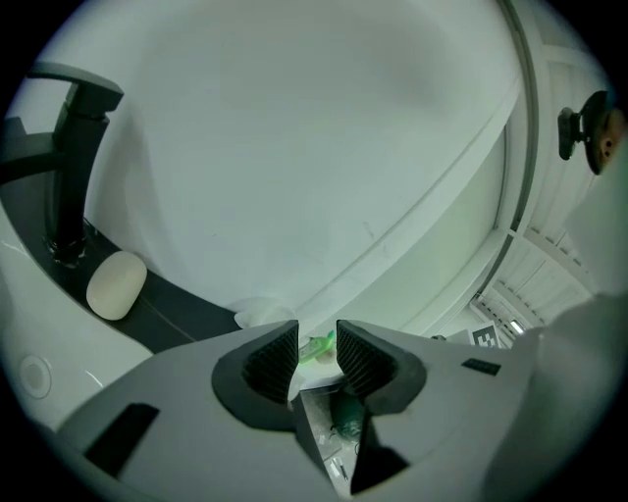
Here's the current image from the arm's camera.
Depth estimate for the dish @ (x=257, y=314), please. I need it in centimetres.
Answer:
23.5
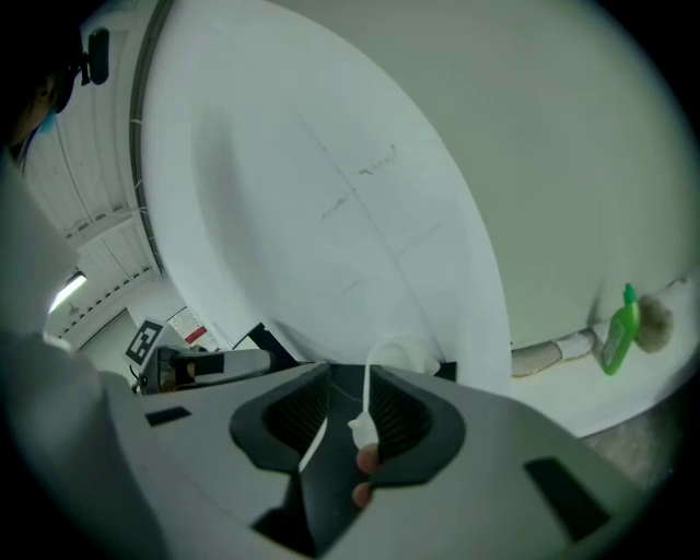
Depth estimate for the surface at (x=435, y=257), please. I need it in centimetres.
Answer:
15.5
